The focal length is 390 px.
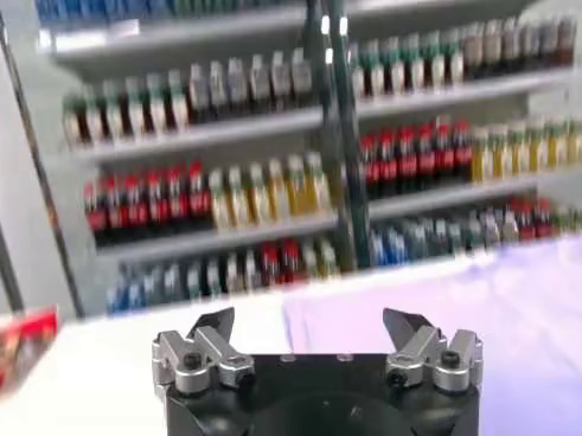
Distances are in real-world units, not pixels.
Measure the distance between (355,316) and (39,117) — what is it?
4.013ft

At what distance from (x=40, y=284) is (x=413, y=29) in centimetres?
171.7

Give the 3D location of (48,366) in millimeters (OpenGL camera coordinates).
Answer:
(-242, -148, -380)

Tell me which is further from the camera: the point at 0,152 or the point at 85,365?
the point at 0,152

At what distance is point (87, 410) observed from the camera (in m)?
0.321

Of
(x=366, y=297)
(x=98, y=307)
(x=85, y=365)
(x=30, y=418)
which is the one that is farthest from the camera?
(x=98, y=307)

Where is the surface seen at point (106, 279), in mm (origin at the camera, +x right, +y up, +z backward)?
(-674, -222, -1405)

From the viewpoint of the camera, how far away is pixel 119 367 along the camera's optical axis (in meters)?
0.370

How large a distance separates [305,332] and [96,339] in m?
0.229

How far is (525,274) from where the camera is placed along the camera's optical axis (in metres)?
0.443

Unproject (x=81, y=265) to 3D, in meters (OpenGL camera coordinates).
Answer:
(-0.733, -0.168, -1.345)

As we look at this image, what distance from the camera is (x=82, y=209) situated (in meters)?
1.300

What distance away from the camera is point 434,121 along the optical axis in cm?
139.5

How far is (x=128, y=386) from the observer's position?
13.54 inches

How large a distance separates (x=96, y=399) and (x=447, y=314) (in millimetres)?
335

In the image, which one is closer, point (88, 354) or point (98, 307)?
point (88, 354)

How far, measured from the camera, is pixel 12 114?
4.678 feet

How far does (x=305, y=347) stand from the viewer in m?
0.368

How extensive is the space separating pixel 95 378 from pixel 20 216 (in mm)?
1450

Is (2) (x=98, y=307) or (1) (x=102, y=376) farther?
(2) (x=98, y=307)

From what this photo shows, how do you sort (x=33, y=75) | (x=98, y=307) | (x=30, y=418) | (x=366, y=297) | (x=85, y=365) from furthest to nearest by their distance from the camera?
(x=98, y=307) > (x=33, y=75) > (x=366, y=297) > (x=85, y=365) > (x=30, y=418)

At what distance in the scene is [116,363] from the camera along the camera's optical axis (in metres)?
0.376

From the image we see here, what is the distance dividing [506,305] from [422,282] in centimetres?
9.1
